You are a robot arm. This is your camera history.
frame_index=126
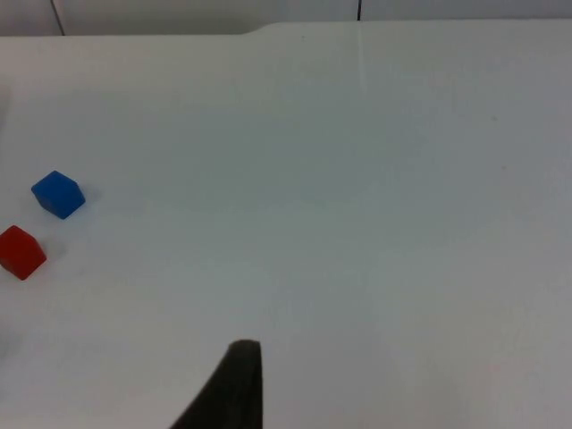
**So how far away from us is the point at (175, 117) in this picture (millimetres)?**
609 mm

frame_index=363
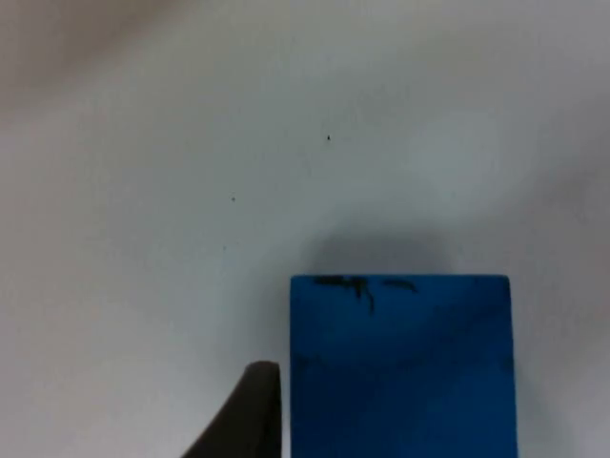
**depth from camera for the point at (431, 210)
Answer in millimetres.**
183 mm

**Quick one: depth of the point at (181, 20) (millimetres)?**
190 mm

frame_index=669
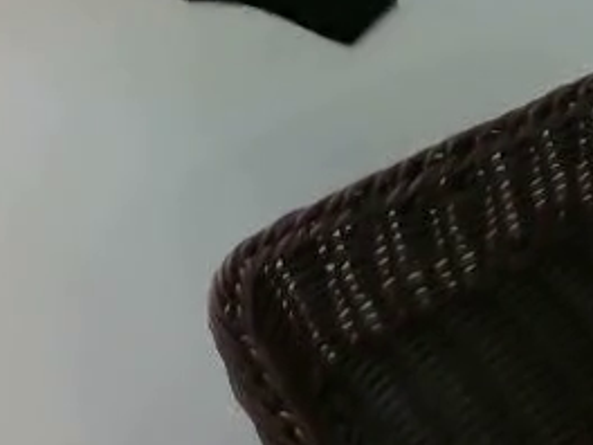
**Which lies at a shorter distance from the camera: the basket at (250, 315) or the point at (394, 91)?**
the basket at (250, 315)

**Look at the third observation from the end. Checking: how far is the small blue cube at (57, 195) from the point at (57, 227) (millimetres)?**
31 mm

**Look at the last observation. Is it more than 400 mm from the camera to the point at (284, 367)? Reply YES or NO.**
YES

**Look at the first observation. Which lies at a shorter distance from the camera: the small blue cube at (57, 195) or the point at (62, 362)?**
the point at (62, 362)

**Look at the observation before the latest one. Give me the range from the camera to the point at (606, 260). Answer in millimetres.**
180 mm

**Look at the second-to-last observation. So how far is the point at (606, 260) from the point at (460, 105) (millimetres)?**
66 mm

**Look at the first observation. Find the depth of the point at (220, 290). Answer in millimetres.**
459 mm

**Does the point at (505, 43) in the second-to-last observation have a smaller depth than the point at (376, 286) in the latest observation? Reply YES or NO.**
YES

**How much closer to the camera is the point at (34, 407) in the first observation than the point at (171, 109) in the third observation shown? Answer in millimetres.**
240 mm

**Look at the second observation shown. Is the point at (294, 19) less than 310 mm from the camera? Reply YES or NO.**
YES

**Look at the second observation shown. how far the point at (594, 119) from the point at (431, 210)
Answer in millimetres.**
59 mm

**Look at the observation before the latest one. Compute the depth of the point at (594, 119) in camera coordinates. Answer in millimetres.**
185 mm

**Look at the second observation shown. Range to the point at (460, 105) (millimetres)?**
186 mm

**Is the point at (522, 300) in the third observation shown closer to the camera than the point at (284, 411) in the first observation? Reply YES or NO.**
NO

